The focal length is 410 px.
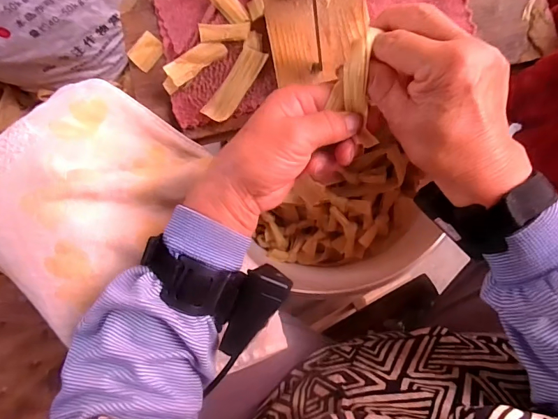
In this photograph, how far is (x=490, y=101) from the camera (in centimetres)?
25.6

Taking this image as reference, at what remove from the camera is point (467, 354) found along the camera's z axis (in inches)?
13.41

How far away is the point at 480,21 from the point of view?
0.37 meters

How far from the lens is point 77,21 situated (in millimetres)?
547

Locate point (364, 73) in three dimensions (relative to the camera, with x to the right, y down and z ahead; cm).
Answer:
(5.8, -9.2, 27.5)

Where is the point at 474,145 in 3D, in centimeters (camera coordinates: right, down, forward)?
(12.2, -4.0, 25.6)

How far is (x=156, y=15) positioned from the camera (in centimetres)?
39.9

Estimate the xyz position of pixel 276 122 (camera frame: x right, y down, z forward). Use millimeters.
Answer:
(-2, -58, 272)

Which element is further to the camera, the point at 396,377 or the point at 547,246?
the point at 396,377

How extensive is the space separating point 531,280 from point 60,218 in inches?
12.65

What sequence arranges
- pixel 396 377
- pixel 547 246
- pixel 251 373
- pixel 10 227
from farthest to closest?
pixel 251 373
pixel 396 377
pixel 10 227
pixel 547 246

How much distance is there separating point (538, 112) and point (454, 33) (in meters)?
0.17

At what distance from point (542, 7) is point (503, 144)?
19.0 centimetres

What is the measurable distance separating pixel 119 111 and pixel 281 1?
0.576ft

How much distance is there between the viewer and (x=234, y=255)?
0.30m

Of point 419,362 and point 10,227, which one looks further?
point 419,362

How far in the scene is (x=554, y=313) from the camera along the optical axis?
0.828 feet

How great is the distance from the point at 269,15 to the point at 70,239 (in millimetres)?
255

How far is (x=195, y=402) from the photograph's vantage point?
308 mm

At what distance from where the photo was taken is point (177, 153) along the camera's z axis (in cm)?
39.1

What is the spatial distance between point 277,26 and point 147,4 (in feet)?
0.46

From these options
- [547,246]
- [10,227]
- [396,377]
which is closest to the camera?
[547,246]

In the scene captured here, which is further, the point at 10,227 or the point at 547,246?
the point at 10,227
